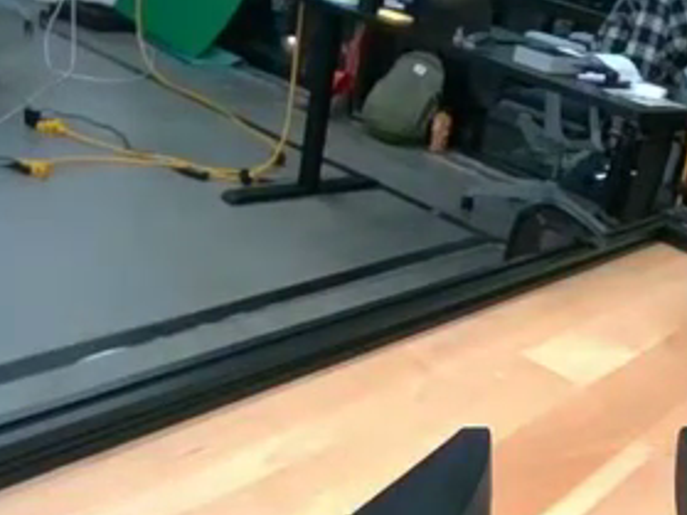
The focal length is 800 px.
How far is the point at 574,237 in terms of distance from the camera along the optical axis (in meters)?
0.664

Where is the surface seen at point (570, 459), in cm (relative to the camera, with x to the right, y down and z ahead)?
(11.7, 10.4, 39.4)

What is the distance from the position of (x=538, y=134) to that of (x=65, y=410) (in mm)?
2829

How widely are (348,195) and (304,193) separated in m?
0.192

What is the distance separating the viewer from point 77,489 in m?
0.327

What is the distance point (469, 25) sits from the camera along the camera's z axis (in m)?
2.273

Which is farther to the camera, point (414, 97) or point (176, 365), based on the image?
point (414, 97)

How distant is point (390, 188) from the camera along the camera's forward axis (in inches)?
116.10

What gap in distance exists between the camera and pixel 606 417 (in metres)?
0.438

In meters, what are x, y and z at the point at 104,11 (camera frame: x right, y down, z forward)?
(-1.011, -1.068, 3.831)

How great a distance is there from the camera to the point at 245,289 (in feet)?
6.856

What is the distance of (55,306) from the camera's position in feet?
6.142

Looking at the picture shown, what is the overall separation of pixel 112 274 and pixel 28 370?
0.440 metres

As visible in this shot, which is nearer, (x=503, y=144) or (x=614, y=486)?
(x=614, y=486)

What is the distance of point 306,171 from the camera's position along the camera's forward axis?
2693mm

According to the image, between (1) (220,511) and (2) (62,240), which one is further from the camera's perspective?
(2) (62,240)

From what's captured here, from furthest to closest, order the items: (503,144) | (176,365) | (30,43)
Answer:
(30,43), (503,144), (176,365)

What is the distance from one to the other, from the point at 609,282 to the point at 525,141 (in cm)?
250.8

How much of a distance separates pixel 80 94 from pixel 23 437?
3159 millimetres

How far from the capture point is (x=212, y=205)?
2.584m

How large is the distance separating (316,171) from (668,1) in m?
1.215

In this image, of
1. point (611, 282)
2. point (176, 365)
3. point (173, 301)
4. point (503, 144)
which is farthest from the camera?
point (503, 144)

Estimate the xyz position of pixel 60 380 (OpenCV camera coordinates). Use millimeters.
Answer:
(-531, 240, 1637)
